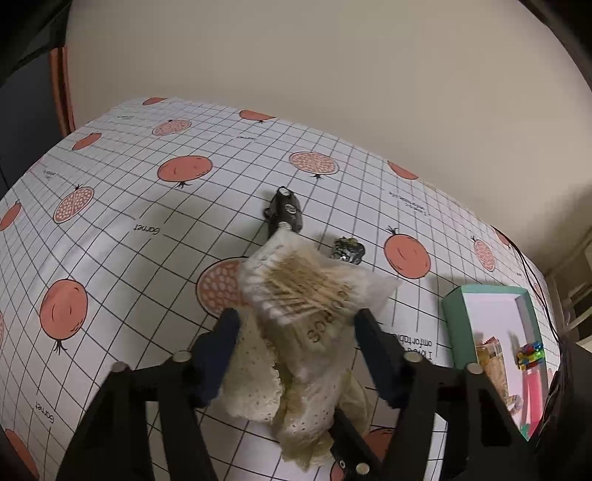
Operator: How much distance separates the camera from the small black toy car at (285, 211)? (Unit: cm) Number only.
Robot: 19.3
Operator: The point at (377, 226) and the point at (392, 137): which of them is farther from the lens?
Robot: point at (392, 137)
Operator: What distance is the point at (128, 174) from the camera at? (Unit: cm) Number only.
Robot: 22.3
